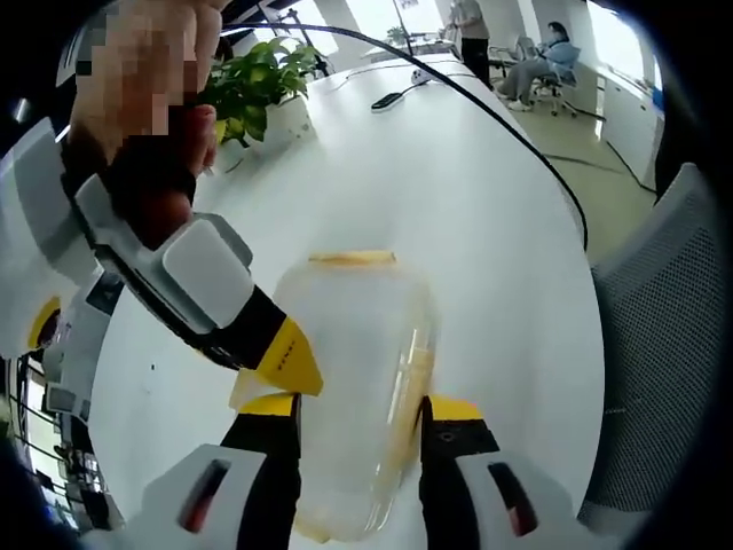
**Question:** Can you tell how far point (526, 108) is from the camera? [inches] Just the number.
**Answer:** 69

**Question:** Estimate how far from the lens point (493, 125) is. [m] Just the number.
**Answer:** 0.33

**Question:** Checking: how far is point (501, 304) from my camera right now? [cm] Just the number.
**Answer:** 18

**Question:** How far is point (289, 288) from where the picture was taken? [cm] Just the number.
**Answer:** 27

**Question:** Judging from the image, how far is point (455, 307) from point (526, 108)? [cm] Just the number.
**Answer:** 312

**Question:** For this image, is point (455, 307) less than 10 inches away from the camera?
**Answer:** Yes

